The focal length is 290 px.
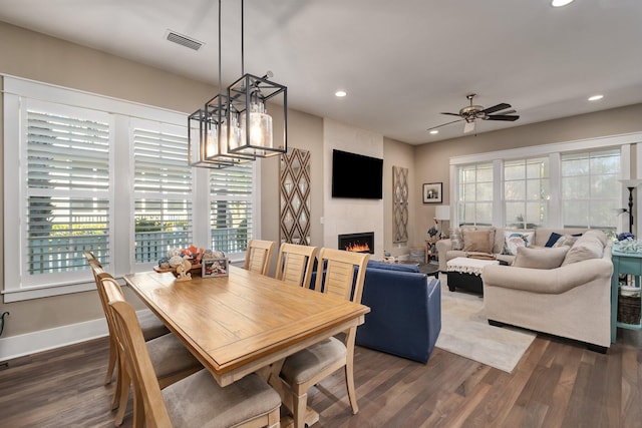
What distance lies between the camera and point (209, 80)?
11.7 feet

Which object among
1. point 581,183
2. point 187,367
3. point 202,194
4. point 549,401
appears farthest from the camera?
point 581,183

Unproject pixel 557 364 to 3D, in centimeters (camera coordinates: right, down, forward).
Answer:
(191, 122, 233)

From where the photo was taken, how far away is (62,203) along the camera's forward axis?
8.96ft

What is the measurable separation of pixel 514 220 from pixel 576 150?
1.55 meters

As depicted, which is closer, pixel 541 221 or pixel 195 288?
pixel 195 288

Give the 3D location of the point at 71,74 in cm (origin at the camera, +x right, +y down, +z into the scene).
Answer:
(-239, -134, 276)

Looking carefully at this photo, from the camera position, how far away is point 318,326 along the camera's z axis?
1313 millimetres

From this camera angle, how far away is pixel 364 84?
3721 mm

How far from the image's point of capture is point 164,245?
3328 millimetres

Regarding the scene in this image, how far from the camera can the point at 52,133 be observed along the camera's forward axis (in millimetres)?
2691

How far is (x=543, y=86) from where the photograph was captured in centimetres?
376

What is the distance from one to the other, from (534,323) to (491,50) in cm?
274

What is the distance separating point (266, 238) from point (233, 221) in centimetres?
56

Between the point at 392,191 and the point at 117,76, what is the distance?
526 centimetres

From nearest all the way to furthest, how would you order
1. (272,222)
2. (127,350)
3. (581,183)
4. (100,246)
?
(127,350), (100,246), (272,222), (581,183)

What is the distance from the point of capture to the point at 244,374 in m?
1.07

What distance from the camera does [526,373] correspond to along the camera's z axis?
7.25 feet

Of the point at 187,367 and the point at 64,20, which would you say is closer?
the point at 187,367

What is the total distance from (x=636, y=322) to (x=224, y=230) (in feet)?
14.4

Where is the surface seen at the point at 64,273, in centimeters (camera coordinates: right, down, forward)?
(-246, 57, 276)

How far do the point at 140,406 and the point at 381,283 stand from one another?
1760mm
